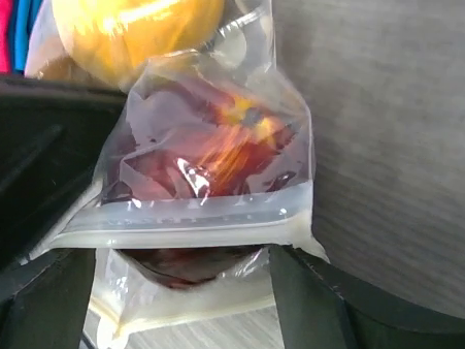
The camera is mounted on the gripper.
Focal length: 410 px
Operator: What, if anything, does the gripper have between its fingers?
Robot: The edge of a clear plastic bag
Operator: What lateral correction lines the TCP up with the zip strip at (186, 221)? Give it in mm.
Robot: 3 mm right
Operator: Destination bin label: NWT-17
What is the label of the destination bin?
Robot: NWT-17
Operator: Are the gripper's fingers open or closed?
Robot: The gripper is open, with its fingers spread apart.
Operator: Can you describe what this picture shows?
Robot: A clear plastic bag with a white-edged opening and a shiny reddish item inside lies on a grey surface near dark gripper fingers, with a yellow-orange item in clear plastic behind it.
